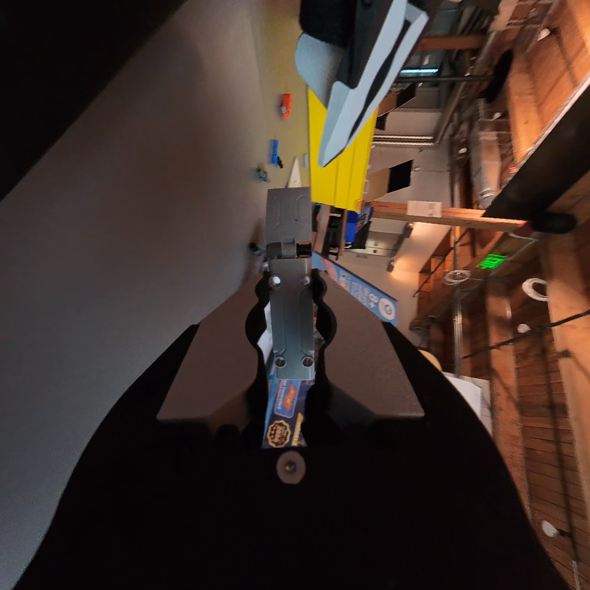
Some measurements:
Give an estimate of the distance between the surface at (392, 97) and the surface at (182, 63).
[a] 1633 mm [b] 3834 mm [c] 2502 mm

[b]

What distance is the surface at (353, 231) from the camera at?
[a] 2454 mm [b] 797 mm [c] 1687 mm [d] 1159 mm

[a]

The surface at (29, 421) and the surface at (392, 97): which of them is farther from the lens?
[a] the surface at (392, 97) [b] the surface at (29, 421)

[a]

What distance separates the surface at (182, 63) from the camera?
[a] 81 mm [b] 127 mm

[b]

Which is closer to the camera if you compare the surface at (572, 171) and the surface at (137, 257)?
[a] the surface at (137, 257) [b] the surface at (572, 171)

[a]

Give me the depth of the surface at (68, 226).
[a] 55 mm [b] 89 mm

[b]

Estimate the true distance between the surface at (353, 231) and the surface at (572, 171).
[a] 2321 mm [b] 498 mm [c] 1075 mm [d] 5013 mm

[a]

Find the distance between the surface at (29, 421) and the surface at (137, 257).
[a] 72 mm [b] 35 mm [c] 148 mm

[a]

